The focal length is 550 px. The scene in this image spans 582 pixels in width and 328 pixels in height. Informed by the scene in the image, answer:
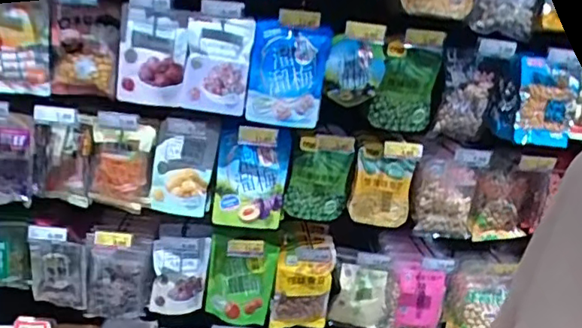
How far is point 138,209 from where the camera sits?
149.9 cm

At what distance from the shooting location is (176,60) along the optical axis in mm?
1388

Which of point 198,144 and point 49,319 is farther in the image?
point 49,319

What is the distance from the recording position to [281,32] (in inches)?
54.71

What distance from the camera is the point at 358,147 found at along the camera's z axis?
1.557 metres

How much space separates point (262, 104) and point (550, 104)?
2.520 ft

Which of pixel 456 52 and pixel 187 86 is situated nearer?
pixel 187 86

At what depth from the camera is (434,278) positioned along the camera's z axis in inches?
67.54

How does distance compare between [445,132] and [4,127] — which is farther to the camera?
[445,132]

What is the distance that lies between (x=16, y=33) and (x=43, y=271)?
698mm

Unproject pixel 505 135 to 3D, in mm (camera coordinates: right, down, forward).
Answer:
(597, -80, 1532)

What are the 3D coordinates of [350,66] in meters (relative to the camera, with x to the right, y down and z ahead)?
(0.155, -0.256, 1.450)

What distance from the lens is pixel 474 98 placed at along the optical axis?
5.034ft

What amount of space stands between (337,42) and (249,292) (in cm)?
77.0

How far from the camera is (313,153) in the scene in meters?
1.555

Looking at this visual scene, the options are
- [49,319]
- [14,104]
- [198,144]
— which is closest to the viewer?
[14,104]

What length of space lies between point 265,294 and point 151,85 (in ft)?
2.320

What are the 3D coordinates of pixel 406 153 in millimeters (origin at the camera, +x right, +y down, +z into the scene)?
(309, -29, 1474)

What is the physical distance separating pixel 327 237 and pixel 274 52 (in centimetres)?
62.0

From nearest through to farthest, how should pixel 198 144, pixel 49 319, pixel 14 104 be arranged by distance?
pixel 14 104 → pixel 198 144 → pixel 49 319

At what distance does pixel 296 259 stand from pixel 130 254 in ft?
1.562

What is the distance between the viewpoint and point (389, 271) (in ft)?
5.566

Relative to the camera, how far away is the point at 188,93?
4.440 feet
